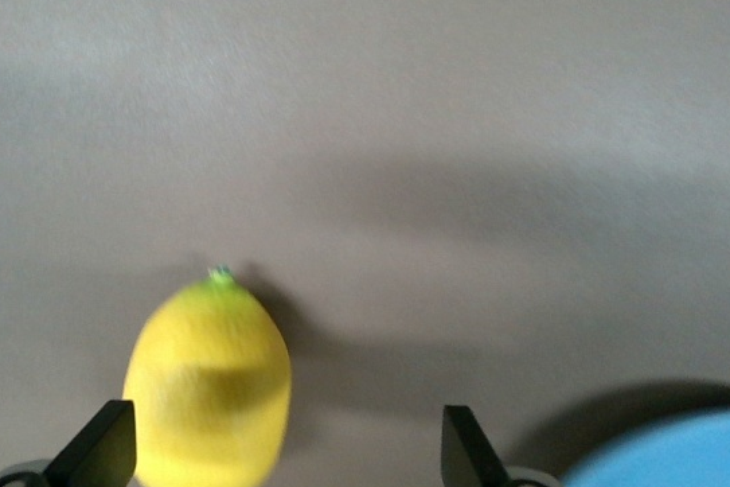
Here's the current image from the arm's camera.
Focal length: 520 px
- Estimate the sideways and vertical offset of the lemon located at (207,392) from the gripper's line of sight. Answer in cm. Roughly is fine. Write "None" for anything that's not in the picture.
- left 3cm, up 1cm
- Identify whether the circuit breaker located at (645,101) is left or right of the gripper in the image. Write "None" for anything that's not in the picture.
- None
